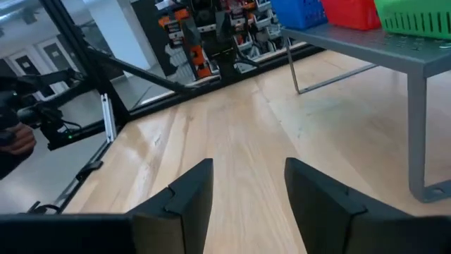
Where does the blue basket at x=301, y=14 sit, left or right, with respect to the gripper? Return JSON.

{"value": "right"}

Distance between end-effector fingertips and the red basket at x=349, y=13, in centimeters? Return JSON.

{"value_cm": 24.9}

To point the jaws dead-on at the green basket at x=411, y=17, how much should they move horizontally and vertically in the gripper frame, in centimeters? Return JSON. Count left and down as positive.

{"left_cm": -13.3, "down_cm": -7.4}

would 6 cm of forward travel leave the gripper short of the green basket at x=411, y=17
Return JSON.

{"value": true}

